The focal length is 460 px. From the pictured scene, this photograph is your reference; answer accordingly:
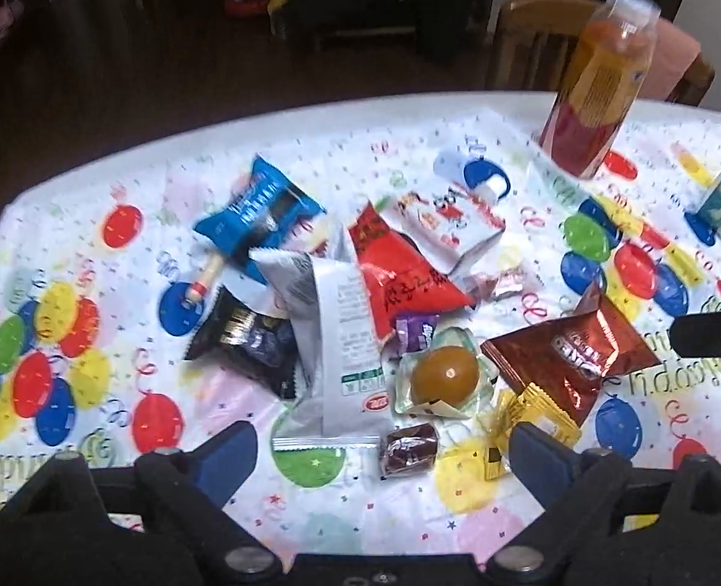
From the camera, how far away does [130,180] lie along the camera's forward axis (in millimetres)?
389

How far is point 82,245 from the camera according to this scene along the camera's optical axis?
350 mm

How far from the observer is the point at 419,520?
0.807ft

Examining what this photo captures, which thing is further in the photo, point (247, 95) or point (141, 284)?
point (247, 95)

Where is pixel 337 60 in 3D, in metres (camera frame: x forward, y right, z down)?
(1.736, -0.106, -0.970)

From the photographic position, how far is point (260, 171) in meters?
0.342

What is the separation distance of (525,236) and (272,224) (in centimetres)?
20.0

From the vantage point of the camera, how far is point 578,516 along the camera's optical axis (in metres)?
0.066

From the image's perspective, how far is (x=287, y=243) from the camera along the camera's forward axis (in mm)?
350

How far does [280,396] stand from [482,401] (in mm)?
130

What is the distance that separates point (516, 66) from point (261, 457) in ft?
2.496

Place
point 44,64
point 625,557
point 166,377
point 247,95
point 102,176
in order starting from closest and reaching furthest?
point 625,557
point 166,377
point 102,176
point 247,95
point 44,64

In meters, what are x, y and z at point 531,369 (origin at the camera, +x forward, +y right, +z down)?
(0.277, 0.109, 0.048)

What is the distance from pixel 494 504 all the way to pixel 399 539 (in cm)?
6.2

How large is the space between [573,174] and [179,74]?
6.131 ft

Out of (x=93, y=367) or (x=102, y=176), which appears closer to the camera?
(x=93, y=367)

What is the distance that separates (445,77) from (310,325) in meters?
1.702

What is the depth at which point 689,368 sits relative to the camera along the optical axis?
0.970 feet

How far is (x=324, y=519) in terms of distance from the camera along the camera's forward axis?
0.246 metres

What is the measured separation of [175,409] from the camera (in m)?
0.279

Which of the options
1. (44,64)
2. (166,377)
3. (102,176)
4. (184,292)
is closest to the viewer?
(166,377)

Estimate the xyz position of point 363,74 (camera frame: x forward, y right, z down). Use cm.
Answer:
(168.1, 0.2, -87.1)

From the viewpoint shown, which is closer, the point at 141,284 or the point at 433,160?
the point at 141,284
